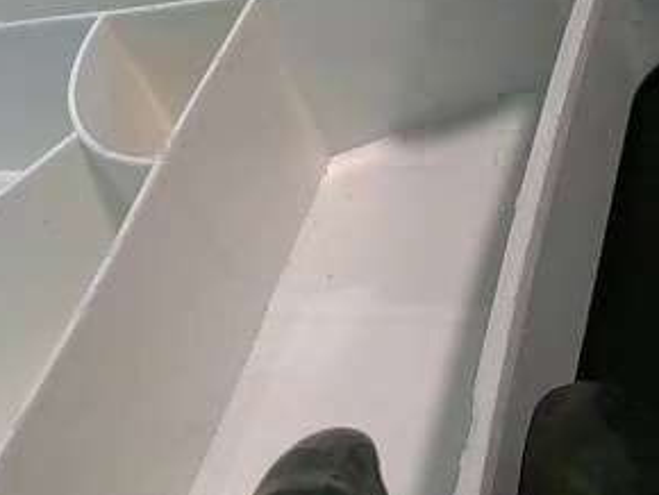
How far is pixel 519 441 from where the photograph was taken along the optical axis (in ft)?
0.301

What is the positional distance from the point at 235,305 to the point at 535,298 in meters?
0.070

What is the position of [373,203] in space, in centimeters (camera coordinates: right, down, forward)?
(0.9, -0.8, 18.3)

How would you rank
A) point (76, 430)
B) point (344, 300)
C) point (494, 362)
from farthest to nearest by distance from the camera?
point (344, 300) > point (76, 430) > point (494, 362)

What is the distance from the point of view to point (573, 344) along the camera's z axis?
0.123 metres

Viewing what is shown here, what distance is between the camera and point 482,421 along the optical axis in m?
0.089

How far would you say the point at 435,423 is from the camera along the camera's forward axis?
13.8cm

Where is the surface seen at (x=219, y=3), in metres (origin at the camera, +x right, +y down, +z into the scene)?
(-0.021, -0.046, 0.184)

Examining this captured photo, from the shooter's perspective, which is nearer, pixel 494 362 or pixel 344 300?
pixel 494 362

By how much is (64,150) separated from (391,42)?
66 millimetres

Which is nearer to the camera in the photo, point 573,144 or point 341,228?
point 573,144

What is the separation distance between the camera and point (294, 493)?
76mm

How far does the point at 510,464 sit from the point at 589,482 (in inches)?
0.62

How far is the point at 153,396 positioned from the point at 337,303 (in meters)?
0.039

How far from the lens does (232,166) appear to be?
170 millimetres

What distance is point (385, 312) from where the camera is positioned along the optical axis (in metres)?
0.160

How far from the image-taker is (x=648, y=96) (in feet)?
0.579

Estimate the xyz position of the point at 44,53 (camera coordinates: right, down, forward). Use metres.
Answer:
(-0.063, -0.042, 0.212)

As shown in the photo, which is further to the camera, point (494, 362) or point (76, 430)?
point (76, 430)

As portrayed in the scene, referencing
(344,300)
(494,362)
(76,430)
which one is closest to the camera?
(494,362)

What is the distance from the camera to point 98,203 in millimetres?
186

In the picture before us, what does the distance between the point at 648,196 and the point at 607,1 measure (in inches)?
1.30

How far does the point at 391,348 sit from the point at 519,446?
0.205 ft
